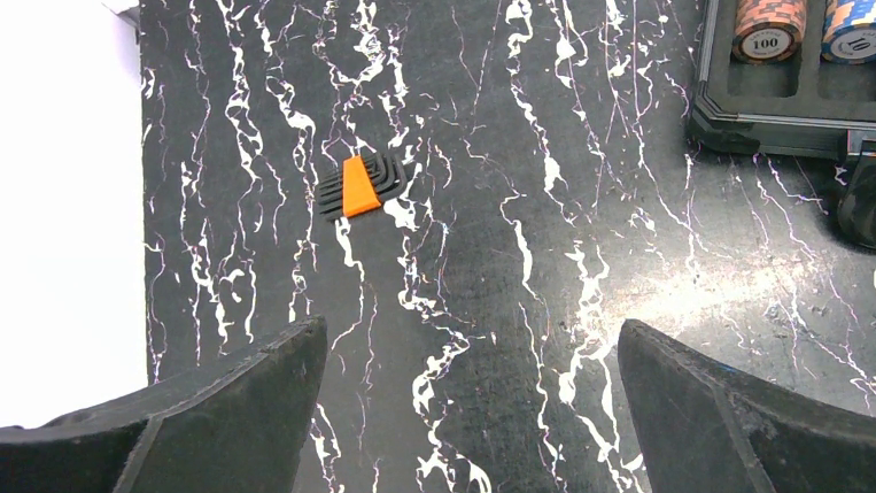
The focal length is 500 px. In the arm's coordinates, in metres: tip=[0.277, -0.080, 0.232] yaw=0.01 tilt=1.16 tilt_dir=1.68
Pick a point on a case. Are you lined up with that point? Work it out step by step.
Case: at (806, 106)
Spot straight below the gripper: (544, 374)
Offset right in the picture ≈ 0.173 m
Offset up in the picture ≈ 0.153 m
Picture right, in the arm's axes = (cos(yaw), sin(yaw)) = (cos(0.01), sin(0.01)) = (1.000, 0.010)
Picture up, in the arm's axes = (-sin(yaw), cos(yaw)) = (-0.010, 1.000)
Move = offset right × picture right + offset up × picture up = 0.173 × (1.000, 0.010) + 0.153 × (-0.010, 1.000) = (0.171, 0.155) m
Target = tip + move = (0.277, -0.080) + (0.171, 0.155) = (0.448, 0.075) m
Distance to move = √(0.171² + 0.155²) = 0.231 m
Lined up (within 0.02 m)? 0.231 ≥ 0.02, so no
